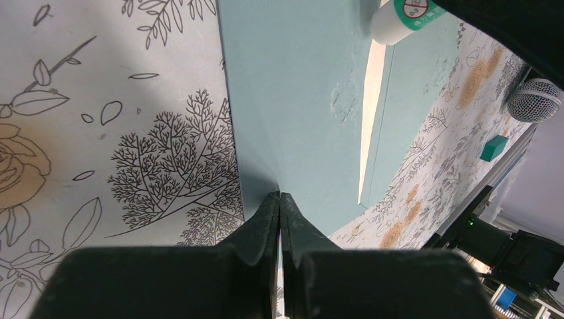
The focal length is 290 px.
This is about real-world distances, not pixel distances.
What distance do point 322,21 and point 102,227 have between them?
120mm

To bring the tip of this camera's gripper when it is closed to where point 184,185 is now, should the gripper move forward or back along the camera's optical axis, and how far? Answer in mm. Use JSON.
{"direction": "back", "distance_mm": 34}

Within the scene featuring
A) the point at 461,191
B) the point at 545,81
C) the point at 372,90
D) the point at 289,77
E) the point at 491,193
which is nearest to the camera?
the point at 289,77

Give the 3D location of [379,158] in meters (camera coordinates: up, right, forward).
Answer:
(0.003, 0.071, 0.210)

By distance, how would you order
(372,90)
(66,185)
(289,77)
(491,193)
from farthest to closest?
1. (491,193)
2. (372,90)
3. (289,77)
4. (66,185)

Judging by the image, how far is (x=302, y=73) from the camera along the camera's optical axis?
12.9cm

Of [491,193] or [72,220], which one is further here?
[491,193]

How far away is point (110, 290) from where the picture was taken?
31mm

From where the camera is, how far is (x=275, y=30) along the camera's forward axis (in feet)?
0.366

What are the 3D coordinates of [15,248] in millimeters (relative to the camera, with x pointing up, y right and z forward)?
(-26, -82, 86)

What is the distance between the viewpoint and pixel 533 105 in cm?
34.5

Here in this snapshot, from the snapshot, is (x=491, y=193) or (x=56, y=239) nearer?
(x=56, y=239)

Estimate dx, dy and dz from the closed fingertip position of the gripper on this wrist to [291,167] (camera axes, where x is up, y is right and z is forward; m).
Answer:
(0.016, 0.007, 0.003)

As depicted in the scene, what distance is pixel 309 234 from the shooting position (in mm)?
88

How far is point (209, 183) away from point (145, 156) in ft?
0.099

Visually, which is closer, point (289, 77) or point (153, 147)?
point (153, 147)

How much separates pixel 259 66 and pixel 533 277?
48.7 cm

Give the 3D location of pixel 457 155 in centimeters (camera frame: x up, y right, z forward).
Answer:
(0.9, 20.3, 33.2)

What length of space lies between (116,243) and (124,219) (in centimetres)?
1.0

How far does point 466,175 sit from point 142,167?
0.427m

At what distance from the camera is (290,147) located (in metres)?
0.144

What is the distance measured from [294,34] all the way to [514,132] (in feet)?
1.766

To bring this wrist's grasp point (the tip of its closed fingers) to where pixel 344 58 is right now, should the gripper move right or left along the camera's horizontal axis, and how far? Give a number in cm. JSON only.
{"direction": "right", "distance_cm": 3.3}

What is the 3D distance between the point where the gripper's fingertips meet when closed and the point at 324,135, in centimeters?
4.3

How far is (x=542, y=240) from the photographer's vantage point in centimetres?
41.2

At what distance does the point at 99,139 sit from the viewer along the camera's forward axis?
0.089 metres

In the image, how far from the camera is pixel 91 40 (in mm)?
77
